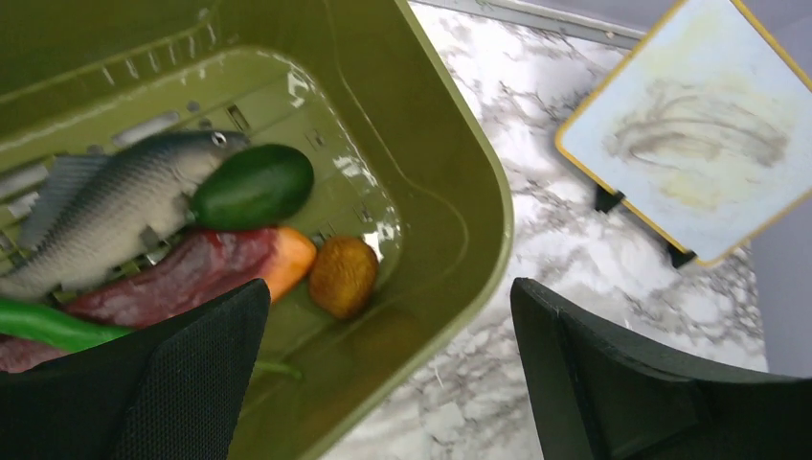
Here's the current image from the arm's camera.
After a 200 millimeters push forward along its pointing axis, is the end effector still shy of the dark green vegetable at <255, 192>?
Nope

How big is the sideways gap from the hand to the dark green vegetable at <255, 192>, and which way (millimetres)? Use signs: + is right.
-99

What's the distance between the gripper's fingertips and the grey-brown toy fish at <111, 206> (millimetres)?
224

